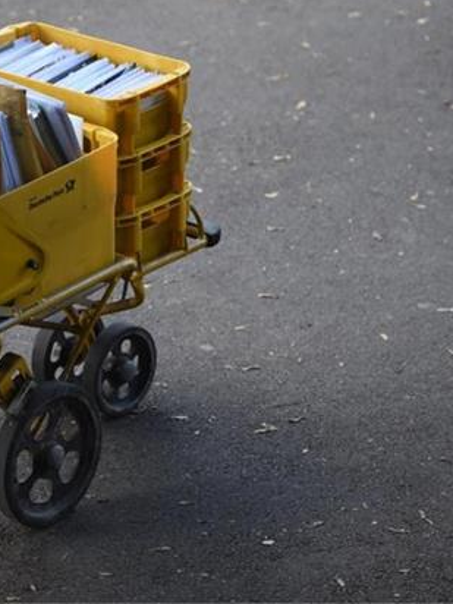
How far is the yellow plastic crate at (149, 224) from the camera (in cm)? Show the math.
Edges: (117, 251), (190, 213)
Real size: about 29.9 cm
Apparent size = sqrt((190 - 117)^2 + (251 - 213)^2) = 82 px
Focal length: about 1700 px
Distance from the camera = focal length * real size / apparent size = 1700 * 29.9 / 82 = 619.9 cm
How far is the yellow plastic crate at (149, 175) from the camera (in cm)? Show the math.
Edges: (188, 123), (119, 216)
Real size: about 41.2 cm
Apparent size = sqrt((188 - 119)^2 + (216 - 123)^2) = 116 px
Distance from the camera = focal length * real size / apparent size = 1700 * 41.2 / 116 = 603.8 cm
